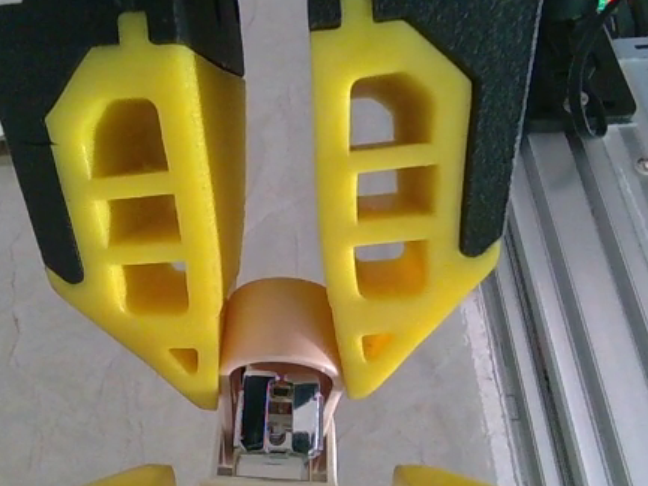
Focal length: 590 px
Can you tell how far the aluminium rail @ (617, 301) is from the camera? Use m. 0.300 metres.
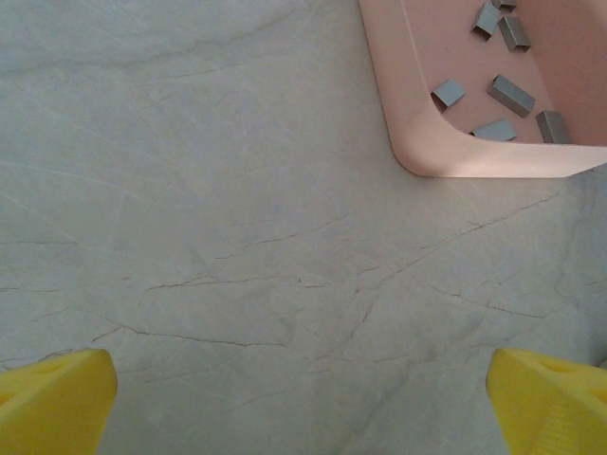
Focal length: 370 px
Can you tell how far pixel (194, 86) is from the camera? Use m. 0.173 metres.
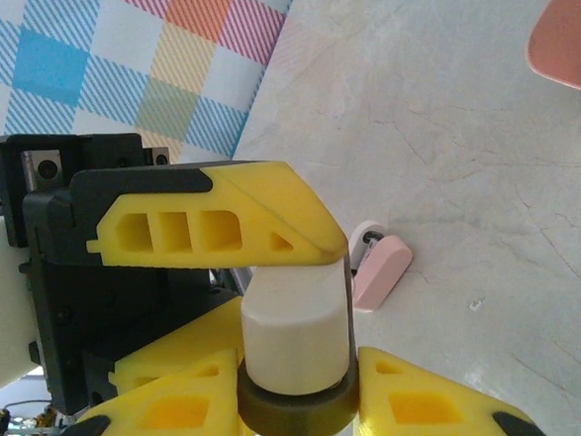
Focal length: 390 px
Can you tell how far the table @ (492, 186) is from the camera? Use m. 0.227 metres.
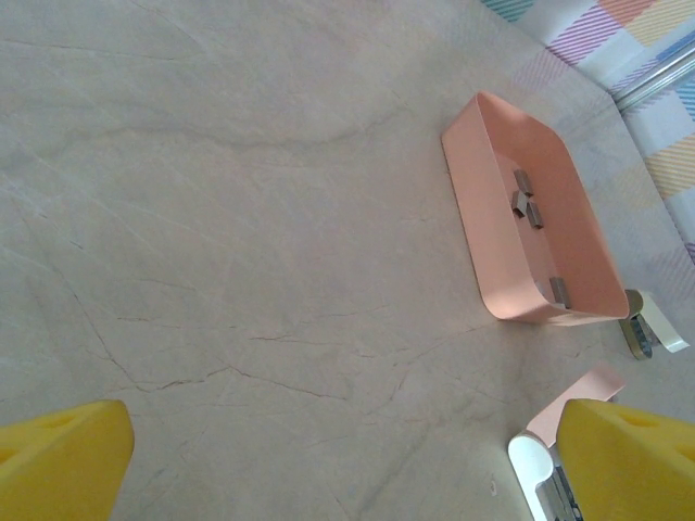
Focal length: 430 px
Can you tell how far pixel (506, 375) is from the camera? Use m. 0.279 metres.
